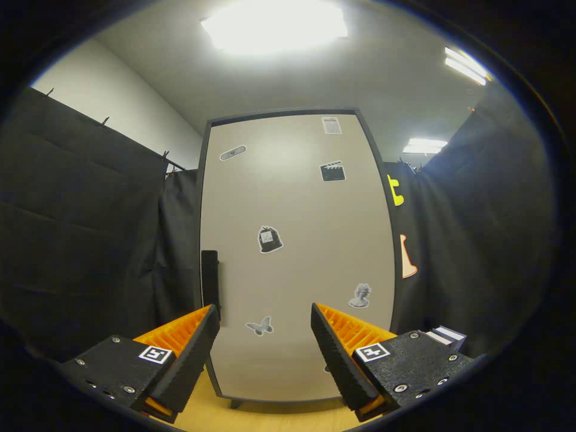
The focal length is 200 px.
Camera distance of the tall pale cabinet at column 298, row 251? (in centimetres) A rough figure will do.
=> 32
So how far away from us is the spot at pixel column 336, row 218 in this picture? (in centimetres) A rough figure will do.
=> 33
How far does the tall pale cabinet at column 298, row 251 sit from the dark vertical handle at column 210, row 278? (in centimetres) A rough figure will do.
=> 16
